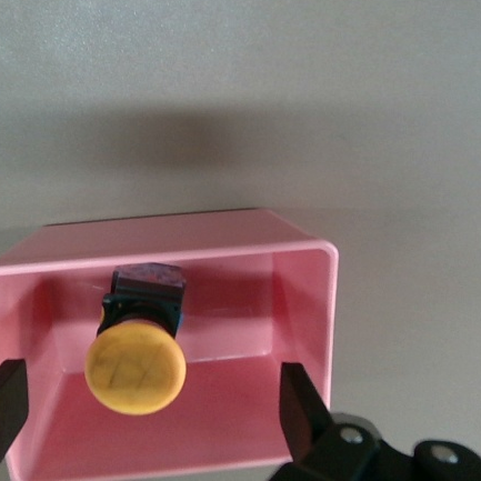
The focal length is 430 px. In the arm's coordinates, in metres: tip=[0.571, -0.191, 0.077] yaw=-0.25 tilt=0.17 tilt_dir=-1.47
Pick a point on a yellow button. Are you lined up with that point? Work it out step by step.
Yellow button: pixel (134, 364)
Where the gripper would land: (157, 372)
Gap right in the image: about -0.008 m
Gap up in the image: about 0.003 m
Image right, in the arm's axes = (cos(yaw), sin(yaw)) = (cos(-0.25), sin(-0.25)) = (0.969, -0.247)
Image up, in the arm's axes = (-sin(yaw), cos(yaw)) = (0.247, 0.969)
Move = gap right * image right + gap up * image up = -0.008 * (0.969, -0.247) + 0.003 * (0.247, 0.969) = (-0.007, 0.005) m
New position = tip + move = (0.571, -0.191) + (-0.007, 0.005) = (0.564, -0.186) m
Length of the move = sqrt((-0.007)^2 + 0.005^2) = 0.009 m
Lined up (within 0.02 m)? 0.009 < 0.02, so yes
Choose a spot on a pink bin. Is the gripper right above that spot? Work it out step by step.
Pink bin: pixel (258, 302)
Where the gripper would land: (157, 372)
Gap right in the image: about 0.059 m
Gap up in the image: about -0.016 m (measured in the arm's xy plane; from this camera angle, the point appears above the landing spot)
Image right, in the arm's axes = (cos(yaw), sin(yaw)) = (cos(-0.25), sin(-0.25)) = (0.969, -0.247)
Image up, in the arm's axes = (-sin(yaw), cos(yaw)) = (0.247, 0.969)
Move = gap right * image right + gap up * image up = 0.059 * (0.969, -0.247) + (-0.016) * (0.247, 0.969) = (0.053, -0.030) m
New position = tip + move = (0.571, -0.191) + (0.053, -0.030) = (0.624, -0.221) m
Length of the move = sqrt(0.053^2 + (-0.030)^2) = 0.061 m
Lined up (within 0.02 m)? 0.061 >= 0.02, so no
